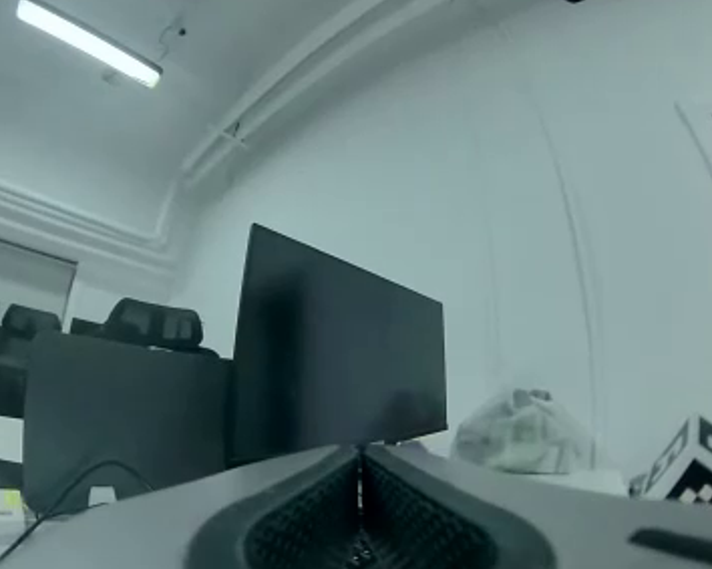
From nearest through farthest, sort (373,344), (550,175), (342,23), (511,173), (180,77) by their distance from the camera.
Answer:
(373,344), (550,175), (511,173), (342,23), (180,77)

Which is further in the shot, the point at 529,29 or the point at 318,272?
the point at 529,29

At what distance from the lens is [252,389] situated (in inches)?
15.89

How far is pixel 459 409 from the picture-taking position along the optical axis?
3.169ft

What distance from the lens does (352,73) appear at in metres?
1.949

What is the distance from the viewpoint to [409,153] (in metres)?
1.414

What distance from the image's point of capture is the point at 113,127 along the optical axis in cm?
235.9

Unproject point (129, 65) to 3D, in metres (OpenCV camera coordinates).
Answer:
(-1.548, -1.525, 1.533)

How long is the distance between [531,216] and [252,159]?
239.8 cm

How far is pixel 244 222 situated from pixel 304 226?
0.795 metres

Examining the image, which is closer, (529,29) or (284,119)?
(529,29)

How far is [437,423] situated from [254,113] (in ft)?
7.963

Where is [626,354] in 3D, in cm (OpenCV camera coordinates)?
(77.9, 19.9, 69.4)

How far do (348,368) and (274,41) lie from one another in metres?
2.593

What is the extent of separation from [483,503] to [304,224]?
1811 millimetres

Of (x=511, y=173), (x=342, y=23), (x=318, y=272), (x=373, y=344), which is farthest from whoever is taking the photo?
(x=342, y=23)

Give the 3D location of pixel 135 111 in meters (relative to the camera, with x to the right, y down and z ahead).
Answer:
(-2.149, -1.714, 2.358)

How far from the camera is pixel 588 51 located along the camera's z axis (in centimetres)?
93.7

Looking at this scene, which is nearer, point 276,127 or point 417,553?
point 417,553

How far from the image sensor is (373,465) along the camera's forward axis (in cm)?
9.4

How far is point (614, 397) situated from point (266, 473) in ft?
3.309

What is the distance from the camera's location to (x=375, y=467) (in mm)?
93

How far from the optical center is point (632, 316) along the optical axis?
2.321 ft
